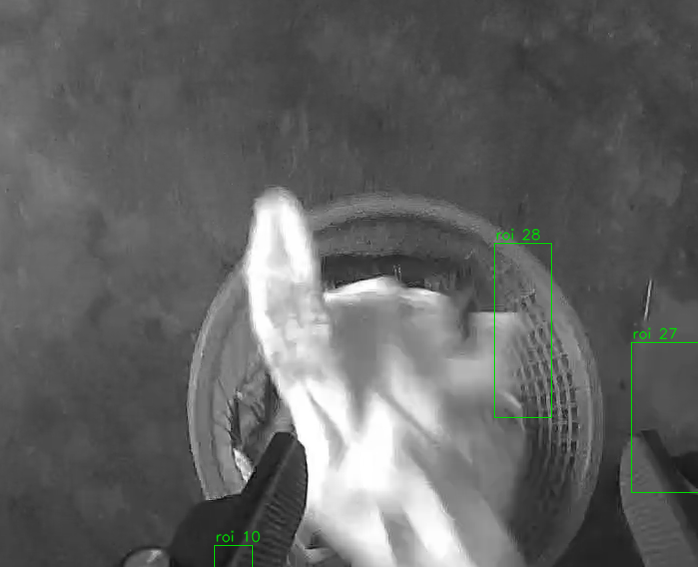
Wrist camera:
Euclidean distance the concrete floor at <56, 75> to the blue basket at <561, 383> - 54.6cm.
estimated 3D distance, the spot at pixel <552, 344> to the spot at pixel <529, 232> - 29.4cm.
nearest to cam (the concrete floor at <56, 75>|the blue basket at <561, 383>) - The blue basket.
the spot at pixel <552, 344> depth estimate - 38.9cm.
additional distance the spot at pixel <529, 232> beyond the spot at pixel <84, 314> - 15.7cm.
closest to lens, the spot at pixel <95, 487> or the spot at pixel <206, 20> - The spot at pixel <95, 487>.
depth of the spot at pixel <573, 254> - 66.9cm.
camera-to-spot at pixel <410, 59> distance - 67.6cm.
